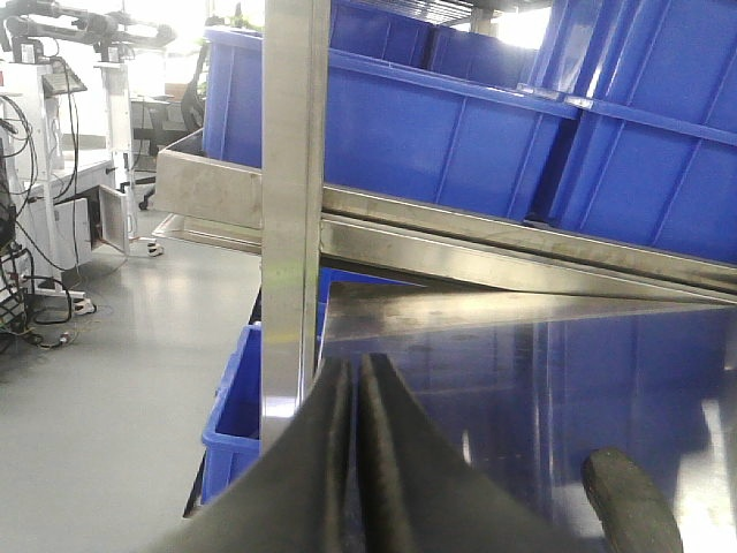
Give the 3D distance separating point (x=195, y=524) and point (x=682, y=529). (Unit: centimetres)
~35.2 centimetres
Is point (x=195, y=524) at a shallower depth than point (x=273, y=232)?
yes
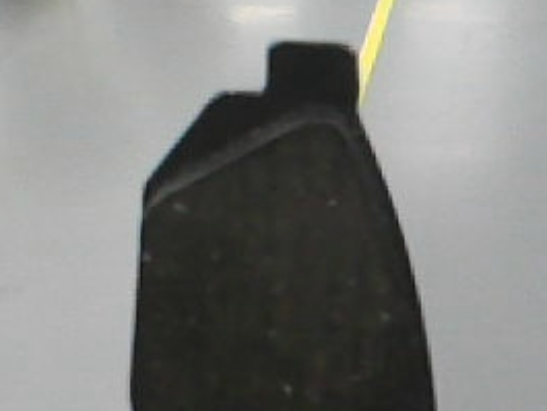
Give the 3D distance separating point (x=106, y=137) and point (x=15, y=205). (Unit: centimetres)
~43.3 centimetres
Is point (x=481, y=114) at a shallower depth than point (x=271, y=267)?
no
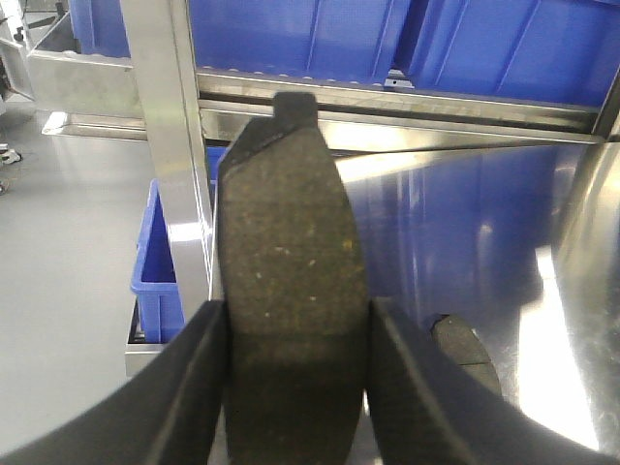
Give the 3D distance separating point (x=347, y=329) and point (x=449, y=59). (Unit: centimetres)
~64.8 centimetres
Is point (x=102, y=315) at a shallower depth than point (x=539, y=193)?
no
